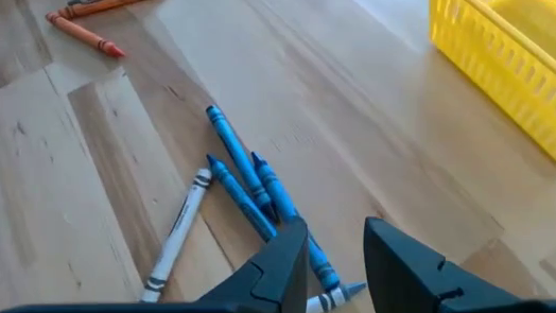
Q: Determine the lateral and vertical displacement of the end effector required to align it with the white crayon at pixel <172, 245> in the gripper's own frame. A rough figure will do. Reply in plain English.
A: To center the white crayon at pixel <172, 245> on the tool axis, the gripper moves 84 millimetres to the left and 48 millimetres down.
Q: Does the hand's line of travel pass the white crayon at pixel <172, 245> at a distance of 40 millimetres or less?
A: Nope.
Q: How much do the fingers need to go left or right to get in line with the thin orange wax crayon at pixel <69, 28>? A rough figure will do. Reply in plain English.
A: 203 millimetres to the left or so.
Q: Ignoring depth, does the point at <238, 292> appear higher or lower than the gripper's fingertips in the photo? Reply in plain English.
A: The point at <238, 292> is lower in the photo.
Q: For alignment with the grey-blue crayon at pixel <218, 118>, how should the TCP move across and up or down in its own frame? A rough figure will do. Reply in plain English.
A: You'd go 69 millimetres to the left and 10 millimetres up.
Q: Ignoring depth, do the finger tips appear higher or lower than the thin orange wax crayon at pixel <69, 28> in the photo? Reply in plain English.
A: In the photo, the finger tips appear lower than the thin orange wax crayon at pixel <69, 28>.
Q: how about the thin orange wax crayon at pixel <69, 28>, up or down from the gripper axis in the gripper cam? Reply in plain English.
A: In the picture, up.
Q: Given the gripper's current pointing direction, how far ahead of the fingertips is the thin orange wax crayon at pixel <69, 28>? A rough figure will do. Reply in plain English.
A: Around 201 millimetres forward.
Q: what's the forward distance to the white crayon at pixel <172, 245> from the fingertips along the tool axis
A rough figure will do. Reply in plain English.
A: 64 millimetres or so.
